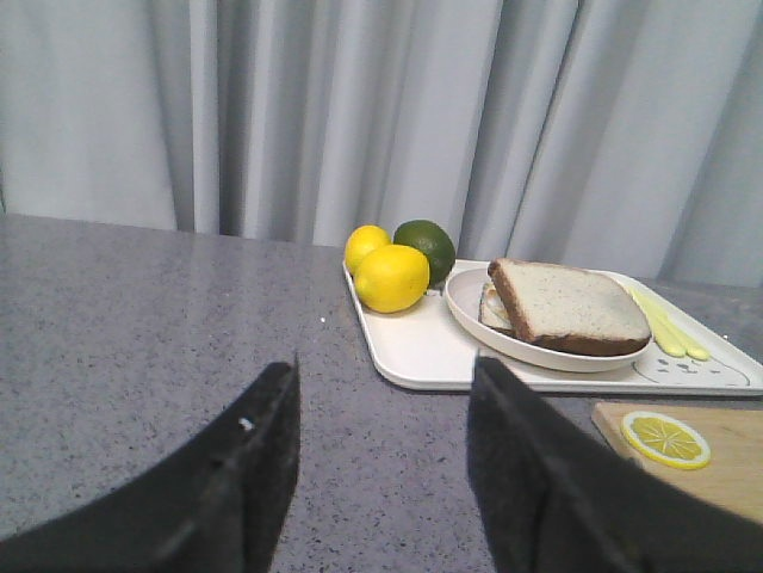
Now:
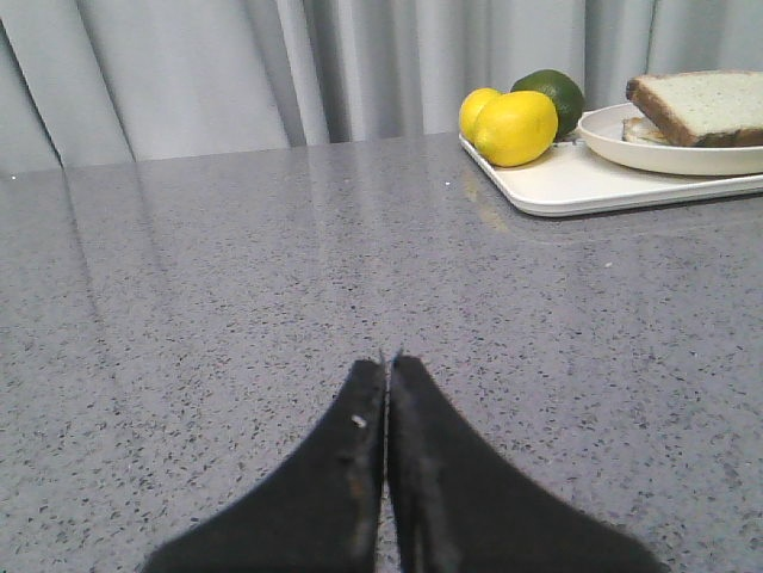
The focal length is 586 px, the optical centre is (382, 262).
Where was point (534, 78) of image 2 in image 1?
[416, 228]
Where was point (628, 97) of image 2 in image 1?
[490, 273]
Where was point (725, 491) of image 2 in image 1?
out of view
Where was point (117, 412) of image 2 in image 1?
out of view
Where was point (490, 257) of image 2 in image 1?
[344, 430]
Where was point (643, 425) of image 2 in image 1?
out of view
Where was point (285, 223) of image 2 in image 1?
[155, 343]
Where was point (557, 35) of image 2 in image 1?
[444, 185]
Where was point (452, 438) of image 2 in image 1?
on the gripper
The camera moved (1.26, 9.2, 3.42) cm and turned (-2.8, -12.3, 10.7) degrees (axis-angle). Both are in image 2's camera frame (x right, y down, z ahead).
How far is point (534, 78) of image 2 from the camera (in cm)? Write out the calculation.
Same point in image 1: (416, 228)
Lens distortion: small
Corrected for the turn = (416, 228) rotated by (2.8, 12.3, -10.7) degrees = (535, 179)
Parallax in y = 179 − 78 = 101 px
Pixels from centre = 179 − 262 = -83 px
Depth = (focal length × move down − pixels from centre × move ahead) ÷ parallax = (586 × 9.2 − (-83) × 3.42) ÷ 101 = (5391.2 − (-283.86)) ÷ 101 = 5675.06 ÷ 101 = 56.2 cm
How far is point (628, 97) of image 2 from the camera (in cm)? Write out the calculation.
Same point in image 1: (490, 273)
Lens distortion: small
Corrected for the turn = (490, 273) rotated by (2.8, 12.3, -10.7) degrees = (625, 210)
Parallax in y = 210 − 97 = 113 px
Pixels from centre = 210 − 262 = -52 px
Depth = (focal length × move down − pixels from centre × move ahead) ÷ parallax = (586 × 9.2 − (-52) × 3.42) ÷ 113 = (5391.2 − (-177.84)) ÷ 113 = 5569.04 ÷ 113 = 49.3 cm
